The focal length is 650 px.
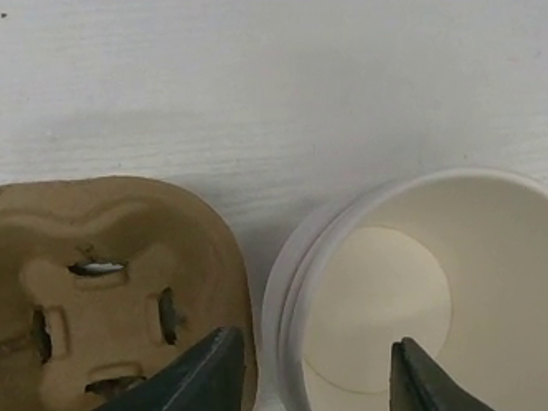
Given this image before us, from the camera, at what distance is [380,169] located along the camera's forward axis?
11.59 inches

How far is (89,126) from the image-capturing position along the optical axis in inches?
11.06

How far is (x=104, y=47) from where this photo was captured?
0.283 m

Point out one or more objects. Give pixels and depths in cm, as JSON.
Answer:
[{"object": "carrier", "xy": [60, 299], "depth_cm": 25.2}, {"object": "top cup", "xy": [472, 316], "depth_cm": 20.8}]

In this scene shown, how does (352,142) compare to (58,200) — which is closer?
(58,200)

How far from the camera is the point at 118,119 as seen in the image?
282 mm

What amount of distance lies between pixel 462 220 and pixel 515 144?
0.458 feet

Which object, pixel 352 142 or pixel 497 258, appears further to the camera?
pixel 352 142

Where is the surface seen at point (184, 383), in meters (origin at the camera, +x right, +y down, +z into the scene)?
(-0.015, 0.030, 0.107)

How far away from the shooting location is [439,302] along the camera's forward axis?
0.221 m

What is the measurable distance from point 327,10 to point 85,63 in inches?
4.16

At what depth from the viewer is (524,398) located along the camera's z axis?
179 mm

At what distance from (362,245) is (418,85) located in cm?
10.9

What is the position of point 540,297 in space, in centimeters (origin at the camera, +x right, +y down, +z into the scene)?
(7.5, 2.6, 17.6)

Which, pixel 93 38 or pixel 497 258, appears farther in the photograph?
pixel 93 38

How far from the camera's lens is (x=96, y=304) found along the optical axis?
0.830ft

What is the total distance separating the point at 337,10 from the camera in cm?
29.5

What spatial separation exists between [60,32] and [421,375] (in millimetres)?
229
